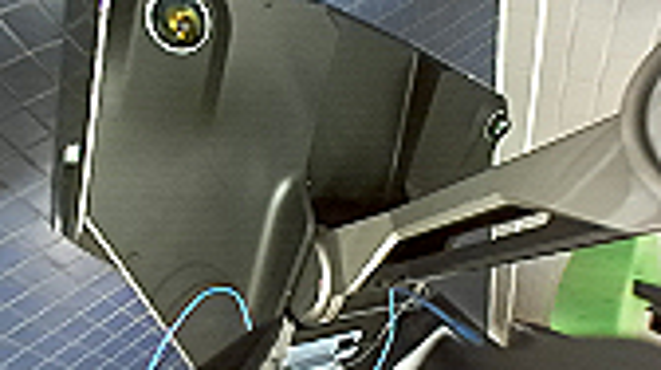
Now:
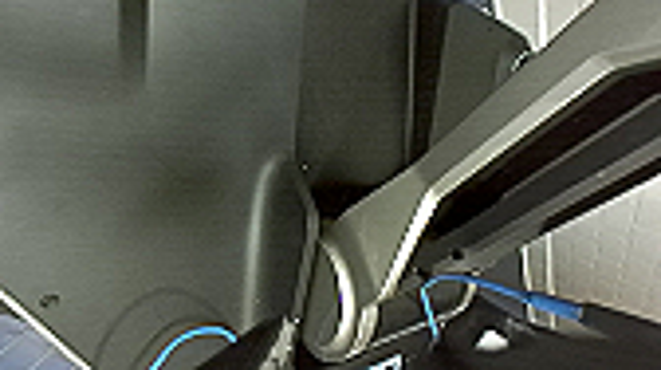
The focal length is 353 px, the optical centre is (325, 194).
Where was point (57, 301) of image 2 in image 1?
[138, 255]
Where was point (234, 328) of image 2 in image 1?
[243, 292]
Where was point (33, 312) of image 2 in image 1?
[122, 258]
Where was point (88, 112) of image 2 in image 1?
[176, 139]
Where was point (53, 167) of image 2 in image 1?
[149, 173]
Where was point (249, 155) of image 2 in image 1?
[273, 174]
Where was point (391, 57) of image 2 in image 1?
[390, 103]
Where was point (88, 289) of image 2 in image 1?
[156, 252]
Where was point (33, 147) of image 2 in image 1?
[140, 160]
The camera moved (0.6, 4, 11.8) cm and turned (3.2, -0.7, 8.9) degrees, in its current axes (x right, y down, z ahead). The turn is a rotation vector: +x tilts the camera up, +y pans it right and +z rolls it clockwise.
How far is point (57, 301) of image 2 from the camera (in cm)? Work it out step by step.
Match in image 1: (138, 255)
Lens distortion: small
Without the rotation = (138, 255) rotated by (-3.2, 0.7, -8.9) degrees = (154, 303)
Shift in x = 154 - 57 = 97 px
Pixels from centre = 154 - 325 = -171 px
Depth = (focal length · move right - pixels from centre · move ahead) / shift = (353 · 0.6 - (-171) · 11.8) / 97 = (211.8 - (-2017.8)) / 97 = 2229.6 / 97 = 23.0 cm
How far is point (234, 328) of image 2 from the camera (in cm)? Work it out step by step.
Match in image 1: (243, 292)
Lens distortion: small
Without the rotation = (243, 292) rotated by (-3.2, 0.7, -8.9) degrees = (264, 325)
Shift in x = 264 - 234 = 30 px
Pixels from centre = 264 - 325 = -61 px
Depth = (focal length · move right - pixels from centre · move ahead) / shift = (353 · 0.6 - (-61) · 11.8) / 30 = (211.8 - (-719.8)) / 30 = 931.6 / 30 = 31.1 cm
